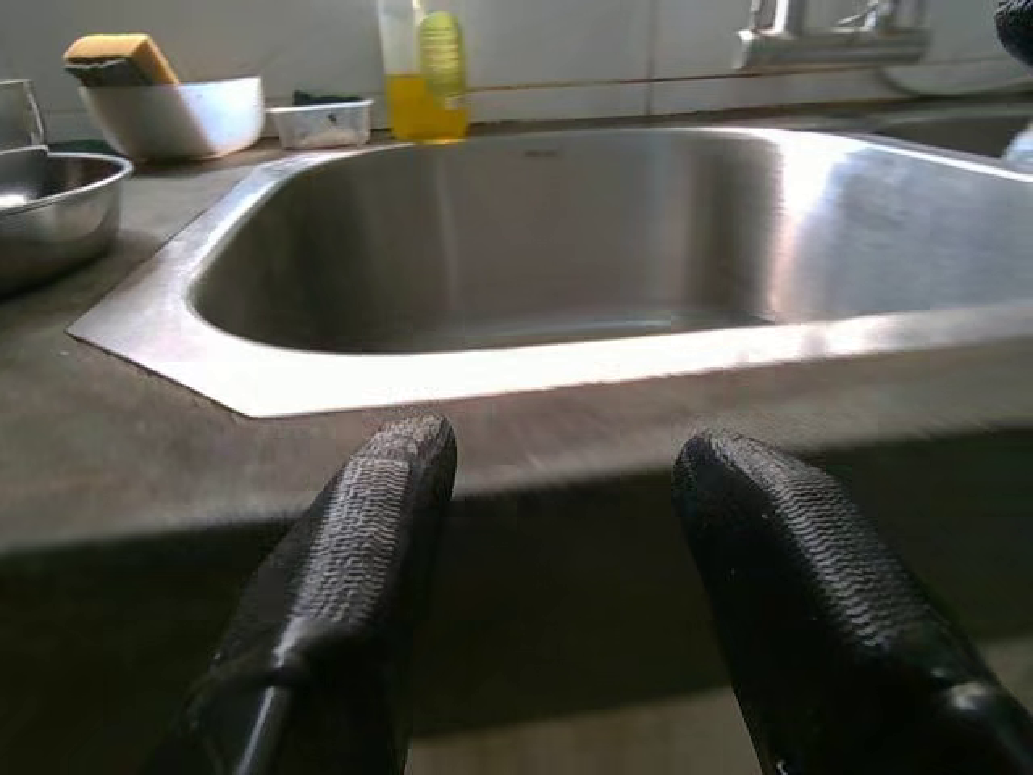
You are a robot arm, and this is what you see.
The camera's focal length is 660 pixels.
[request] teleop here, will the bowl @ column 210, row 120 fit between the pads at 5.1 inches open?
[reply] yes
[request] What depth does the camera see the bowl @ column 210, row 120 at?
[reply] Roughly 0.484 metres.
